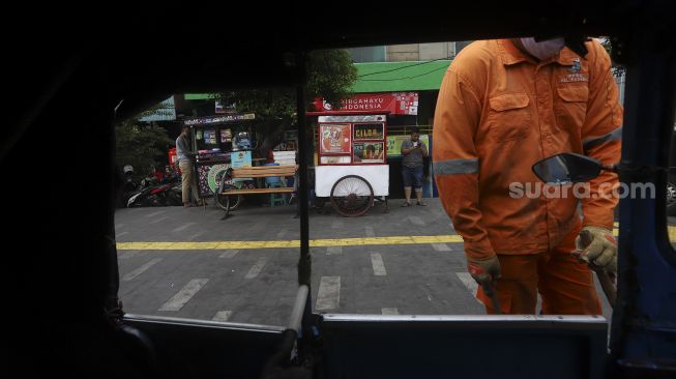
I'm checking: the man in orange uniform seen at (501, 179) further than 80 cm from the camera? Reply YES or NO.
YES
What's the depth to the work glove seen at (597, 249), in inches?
64.3 in
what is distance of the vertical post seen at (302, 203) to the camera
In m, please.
1.588 m
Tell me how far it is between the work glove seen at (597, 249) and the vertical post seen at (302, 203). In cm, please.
88.1 cm
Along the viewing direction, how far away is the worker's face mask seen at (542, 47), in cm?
172.3 cm
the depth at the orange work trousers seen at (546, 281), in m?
1.905 m
